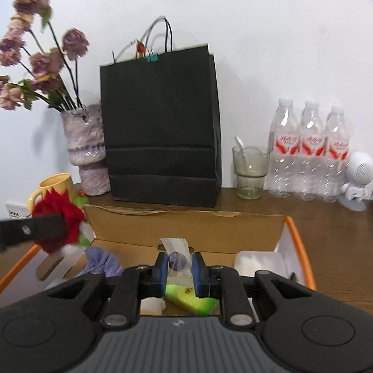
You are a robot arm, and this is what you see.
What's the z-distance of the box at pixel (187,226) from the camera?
30.8cm
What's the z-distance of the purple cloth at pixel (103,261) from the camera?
24.2cm
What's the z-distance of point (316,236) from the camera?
32.9cm
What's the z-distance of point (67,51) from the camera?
33.1cm
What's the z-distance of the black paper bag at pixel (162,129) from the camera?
42.0cm
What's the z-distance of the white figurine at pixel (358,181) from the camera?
37.8cm
